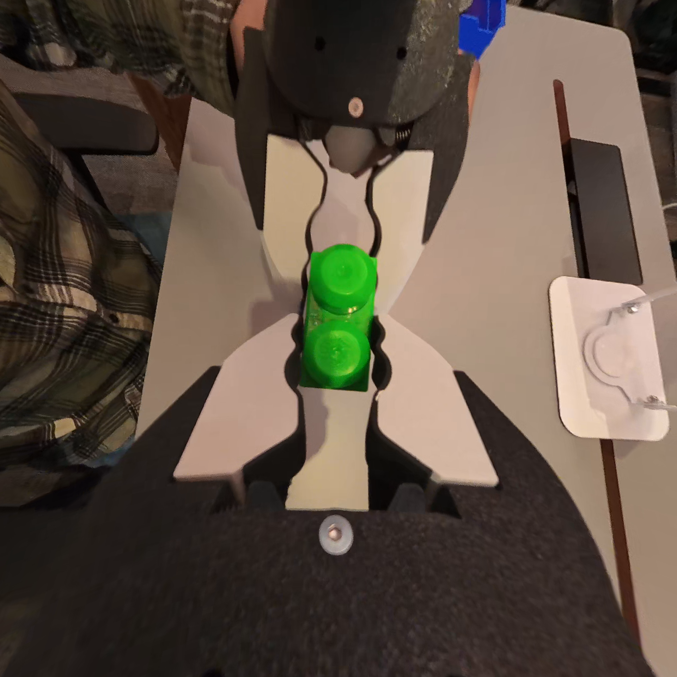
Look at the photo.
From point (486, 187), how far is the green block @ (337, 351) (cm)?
It comes to 46.4 centimetres.
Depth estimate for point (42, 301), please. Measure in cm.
Approximately 27.7 centimetres.
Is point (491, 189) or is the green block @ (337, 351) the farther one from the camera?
The more distant is point (491, 189).
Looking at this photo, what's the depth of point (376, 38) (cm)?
It's about 10.5 centimetres away.
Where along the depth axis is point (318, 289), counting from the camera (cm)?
Approximately 11.4 centimetres.
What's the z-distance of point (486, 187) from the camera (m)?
Maybe 0.436 metres.
